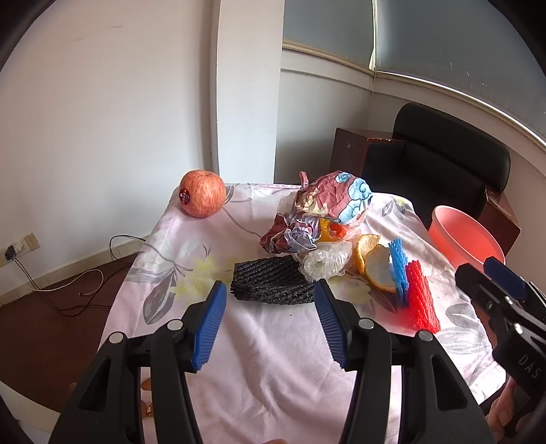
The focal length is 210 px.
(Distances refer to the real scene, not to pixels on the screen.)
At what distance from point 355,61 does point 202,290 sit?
1634mm

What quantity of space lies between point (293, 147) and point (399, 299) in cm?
119.3

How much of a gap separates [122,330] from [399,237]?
0.43 metres

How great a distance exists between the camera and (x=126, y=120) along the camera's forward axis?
58.7 cm

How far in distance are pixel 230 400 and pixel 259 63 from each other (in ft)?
3.07

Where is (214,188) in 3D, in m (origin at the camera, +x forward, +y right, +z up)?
(0.324, -0.091, 0.069)

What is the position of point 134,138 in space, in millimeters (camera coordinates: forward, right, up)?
(651, -545, 370)

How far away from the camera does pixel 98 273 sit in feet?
2.47

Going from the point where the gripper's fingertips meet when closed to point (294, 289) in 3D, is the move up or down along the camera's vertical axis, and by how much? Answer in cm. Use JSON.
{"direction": "down", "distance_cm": 2.4}

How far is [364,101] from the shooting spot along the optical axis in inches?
50.31

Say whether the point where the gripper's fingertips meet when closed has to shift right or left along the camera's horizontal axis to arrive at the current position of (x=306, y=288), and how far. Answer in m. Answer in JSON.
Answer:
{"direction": "right", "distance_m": 0.037}

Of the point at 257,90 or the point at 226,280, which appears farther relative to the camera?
the point at 257,90

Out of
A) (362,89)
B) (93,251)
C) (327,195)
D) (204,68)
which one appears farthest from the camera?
(362,89)

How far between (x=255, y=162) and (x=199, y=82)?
0.44 meters

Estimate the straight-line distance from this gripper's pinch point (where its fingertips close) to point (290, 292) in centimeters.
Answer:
8.2

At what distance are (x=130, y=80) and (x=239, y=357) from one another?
2.975 ft

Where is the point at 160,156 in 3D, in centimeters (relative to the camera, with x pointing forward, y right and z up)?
(75.6, -46.5, 31.5)

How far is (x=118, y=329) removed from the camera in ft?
0.54

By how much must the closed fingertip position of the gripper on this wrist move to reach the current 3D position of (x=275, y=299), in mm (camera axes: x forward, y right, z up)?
(71, 5, -32)

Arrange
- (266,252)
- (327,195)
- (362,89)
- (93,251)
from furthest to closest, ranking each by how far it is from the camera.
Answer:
(362,89) → (93,251) → (266,252) → (327,195)

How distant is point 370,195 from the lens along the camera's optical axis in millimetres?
254

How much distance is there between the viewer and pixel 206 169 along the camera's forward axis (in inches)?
35.71

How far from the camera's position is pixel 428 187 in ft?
2.96

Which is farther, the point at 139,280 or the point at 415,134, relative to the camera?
the point at 415,134

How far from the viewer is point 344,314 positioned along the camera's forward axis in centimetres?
8.5

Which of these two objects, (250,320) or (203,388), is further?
(250,320)

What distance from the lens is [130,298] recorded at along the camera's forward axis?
7.89 inches
